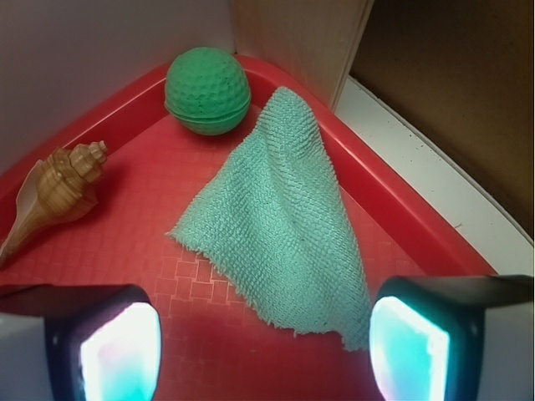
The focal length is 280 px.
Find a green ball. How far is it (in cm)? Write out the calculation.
Position in the image: (206, 85)
Edges: (207, 48), (207, 134)
Apparent size = 134 - 48 = 86 px
Real size ≈ 4.0 cm
Distance = focal length * real size / apparent size = 280 * 4.0 / 86 = 13.0 cm
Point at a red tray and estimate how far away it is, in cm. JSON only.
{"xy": [223, 354], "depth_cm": 11.2}
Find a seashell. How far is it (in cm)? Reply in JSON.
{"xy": [56, 194], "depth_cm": 11.3}
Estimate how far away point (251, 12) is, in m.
0.133
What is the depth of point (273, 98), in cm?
12.7
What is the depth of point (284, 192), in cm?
11.7
